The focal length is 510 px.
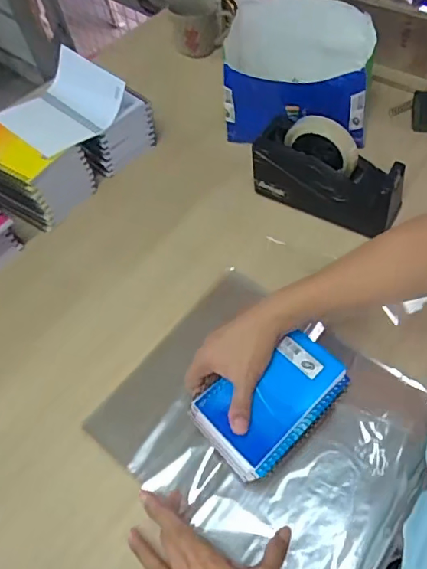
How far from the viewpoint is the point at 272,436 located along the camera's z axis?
1.556 feet

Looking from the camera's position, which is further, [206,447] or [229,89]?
[229,89]

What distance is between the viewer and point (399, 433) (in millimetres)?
543

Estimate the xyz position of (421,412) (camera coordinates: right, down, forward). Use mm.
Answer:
(233, 142, 546)

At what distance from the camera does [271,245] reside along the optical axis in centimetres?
67.5

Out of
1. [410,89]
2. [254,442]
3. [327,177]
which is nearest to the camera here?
[254,442]

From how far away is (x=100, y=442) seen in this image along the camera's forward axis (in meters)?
0.576

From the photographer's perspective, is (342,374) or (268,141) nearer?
(342,374)

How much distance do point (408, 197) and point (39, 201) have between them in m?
0.536

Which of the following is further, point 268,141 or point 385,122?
point 385,122

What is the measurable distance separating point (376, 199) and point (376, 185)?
0.019m

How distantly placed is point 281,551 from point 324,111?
22.31 inches

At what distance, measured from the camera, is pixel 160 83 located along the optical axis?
0.792 metres

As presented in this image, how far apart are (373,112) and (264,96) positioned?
0.728 ft

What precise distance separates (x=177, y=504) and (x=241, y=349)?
6.77 inches

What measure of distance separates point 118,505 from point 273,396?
0.194 meters

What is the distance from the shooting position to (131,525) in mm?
530

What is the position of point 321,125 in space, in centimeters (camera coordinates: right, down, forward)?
(14.2, -20.6, 63.4)

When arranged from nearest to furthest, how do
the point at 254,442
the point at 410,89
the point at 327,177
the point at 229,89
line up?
the point at 254,442
the point at 327,177
the point at 229,89
the point at 410,89

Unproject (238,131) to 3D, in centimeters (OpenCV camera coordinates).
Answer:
(4.4, -24.7, 81.0)

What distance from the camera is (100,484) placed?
55.5 cm

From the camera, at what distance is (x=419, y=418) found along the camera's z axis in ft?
1.785

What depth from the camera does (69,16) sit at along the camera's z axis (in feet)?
7.224
